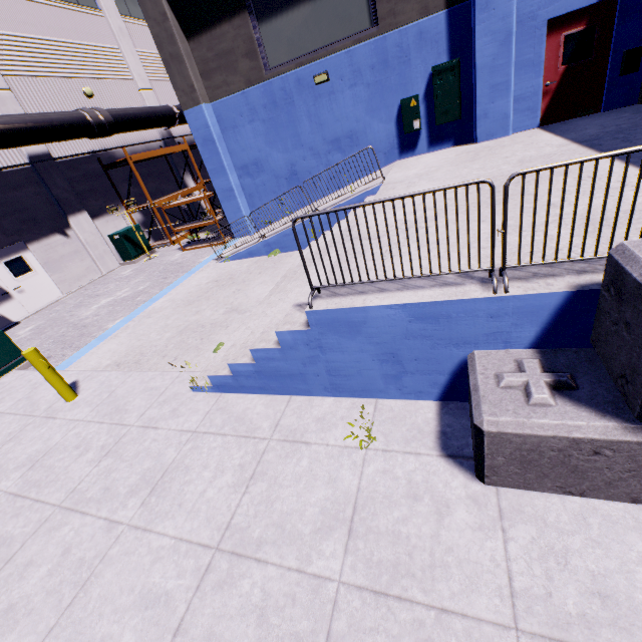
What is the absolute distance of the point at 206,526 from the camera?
3316 millimetres

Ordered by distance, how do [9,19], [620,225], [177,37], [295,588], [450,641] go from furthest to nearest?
[9,19]
[177,37]
[620,225]
[295,588]
[450,641]

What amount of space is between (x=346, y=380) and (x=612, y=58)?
1142cm

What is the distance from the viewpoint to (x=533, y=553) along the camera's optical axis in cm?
245

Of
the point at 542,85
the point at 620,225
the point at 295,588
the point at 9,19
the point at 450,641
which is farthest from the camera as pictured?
the point at 9,19

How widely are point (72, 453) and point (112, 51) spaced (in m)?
21.3

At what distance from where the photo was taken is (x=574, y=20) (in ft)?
27.3

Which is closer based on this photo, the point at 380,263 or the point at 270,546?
the point at 270,546

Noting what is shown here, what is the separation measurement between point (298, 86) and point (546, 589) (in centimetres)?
1350

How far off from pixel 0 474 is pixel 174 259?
438 inches

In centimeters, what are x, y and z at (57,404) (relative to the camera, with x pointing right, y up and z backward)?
(-505, -161, -615)

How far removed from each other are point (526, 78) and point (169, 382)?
39.9ft

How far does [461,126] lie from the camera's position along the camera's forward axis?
1038 cm

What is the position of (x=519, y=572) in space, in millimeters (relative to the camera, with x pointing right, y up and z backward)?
(1467, -1861, -2377)

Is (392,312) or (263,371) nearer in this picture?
(392,312)

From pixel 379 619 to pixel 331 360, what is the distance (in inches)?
94.2

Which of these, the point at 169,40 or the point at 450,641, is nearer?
the point at 450,641

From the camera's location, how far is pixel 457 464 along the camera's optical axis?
3166 millimetres

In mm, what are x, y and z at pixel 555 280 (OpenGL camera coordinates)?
(2132, 370, -2922)

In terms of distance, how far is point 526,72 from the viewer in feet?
29.7

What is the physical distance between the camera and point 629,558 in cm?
229

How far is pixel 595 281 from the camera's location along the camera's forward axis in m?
2.76

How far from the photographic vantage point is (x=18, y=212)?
12734mm
